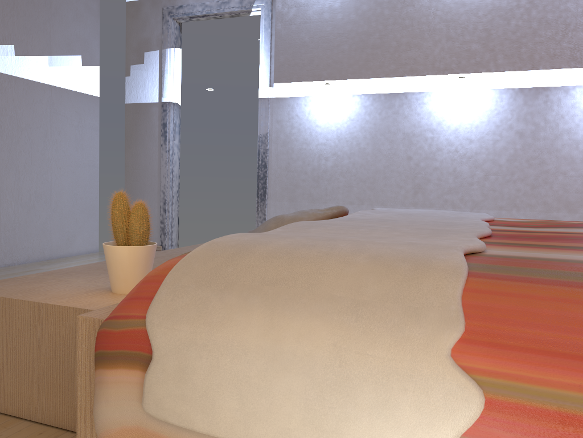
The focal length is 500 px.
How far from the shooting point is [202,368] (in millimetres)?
750

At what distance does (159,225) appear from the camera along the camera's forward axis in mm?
4494

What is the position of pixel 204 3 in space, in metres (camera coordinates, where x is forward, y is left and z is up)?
(4.21, 0.72, 1.80)

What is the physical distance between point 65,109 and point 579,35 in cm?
361

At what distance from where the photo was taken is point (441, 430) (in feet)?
2.07

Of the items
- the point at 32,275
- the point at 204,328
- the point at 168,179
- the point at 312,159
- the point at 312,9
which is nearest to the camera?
the point at 204,328

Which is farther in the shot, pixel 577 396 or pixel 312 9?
pixel 312 9

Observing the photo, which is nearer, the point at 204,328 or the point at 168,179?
the point at 204,328

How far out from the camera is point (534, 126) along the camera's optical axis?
11.1ft

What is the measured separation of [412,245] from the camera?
2.90ft

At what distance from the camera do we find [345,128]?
384 centimetres

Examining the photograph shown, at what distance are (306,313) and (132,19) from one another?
175 inches

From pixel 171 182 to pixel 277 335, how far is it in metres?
3.89

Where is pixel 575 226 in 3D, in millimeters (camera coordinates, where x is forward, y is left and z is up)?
(1634, -921, -25)

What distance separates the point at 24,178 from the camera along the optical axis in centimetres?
359

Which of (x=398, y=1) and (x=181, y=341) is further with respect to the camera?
(x=398, y=1)

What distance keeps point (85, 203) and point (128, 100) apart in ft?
3.42

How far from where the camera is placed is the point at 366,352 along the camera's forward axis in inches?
27.0

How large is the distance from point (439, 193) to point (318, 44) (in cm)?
139

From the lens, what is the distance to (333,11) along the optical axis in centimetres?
360

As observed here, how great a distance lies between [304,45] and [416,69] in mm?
841

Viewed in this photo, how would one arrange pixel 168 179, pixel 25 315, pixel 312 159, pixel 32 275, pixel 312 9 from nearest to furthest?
pixel 25 315 → pixel 32 275 → pixel 312 9 → pixel 312 159 → pixel 168 179

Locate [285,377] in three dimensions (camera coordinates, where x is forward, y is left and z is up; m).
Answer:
(0.71, 0.01, -0.22)
